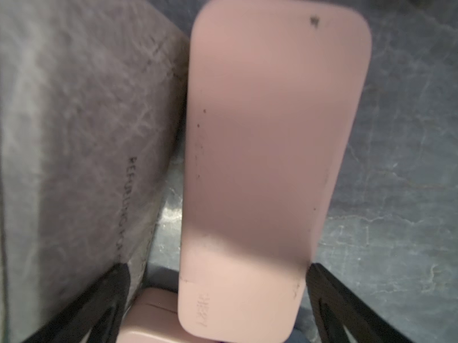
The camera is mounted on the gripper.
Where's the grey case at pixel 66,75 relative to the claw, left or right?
left
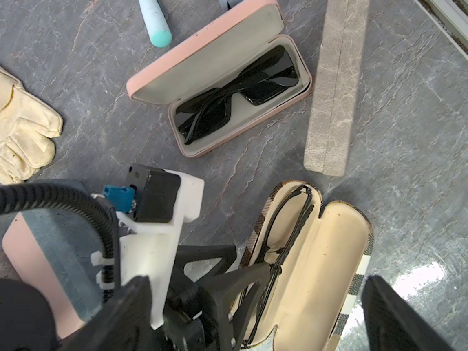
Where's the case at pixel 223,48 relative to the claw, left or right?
left
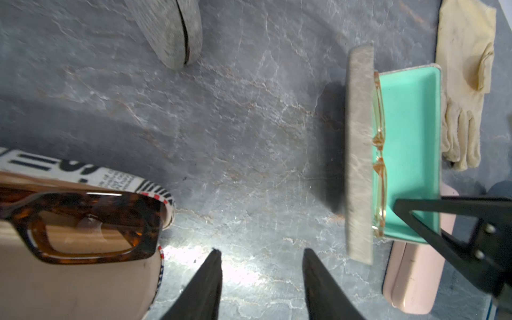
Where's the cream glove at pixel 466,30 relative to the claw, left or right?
right
